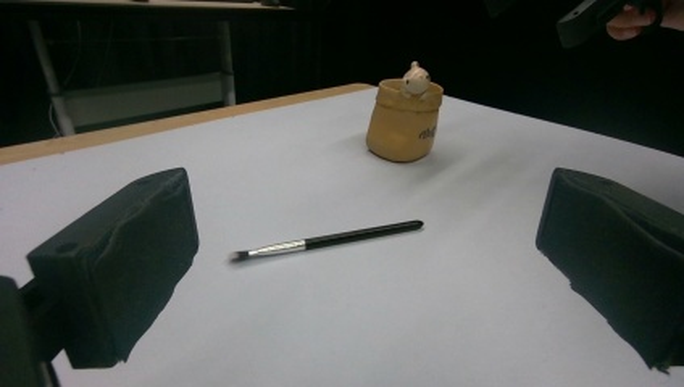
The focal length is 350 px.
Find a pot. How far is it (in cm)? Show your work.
Position in the image: (404, 121)
Edges: (394, 162), (417, 65)
Size in pixels = √((417 − 394)² + (162 − 65)²) = 100 px
Actual size ≈ 10.6 cm
Distance = focal length × actual size / size in pixels = 350 × 10.6 / 100 = 37.1 cm
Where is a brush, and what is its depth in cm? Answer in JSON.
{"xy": [326, 241], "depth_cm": 26.2}
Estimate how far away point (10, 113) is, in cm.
150.8
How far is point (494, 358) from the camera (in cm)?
19.1
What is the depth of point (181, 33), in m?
1.657
